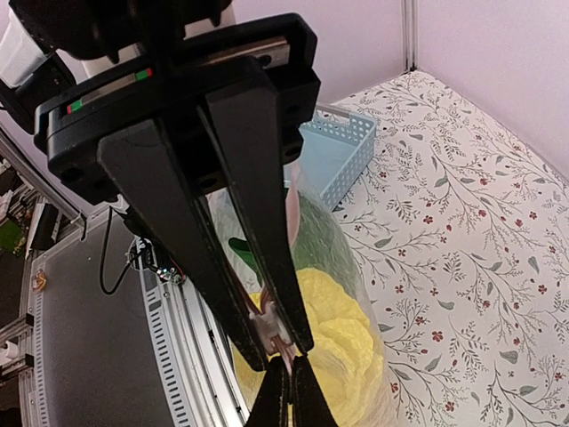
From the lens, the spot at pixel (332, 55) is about 68 cm away.
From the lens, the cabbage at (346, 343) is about 18 cm away.
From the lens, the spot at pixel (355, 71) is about 75 cm away.
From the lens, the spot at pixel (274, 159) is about 8 cm away.
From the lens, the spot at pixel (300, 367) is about 8 cm away.
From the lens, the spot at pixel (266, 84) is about 8 cm away.
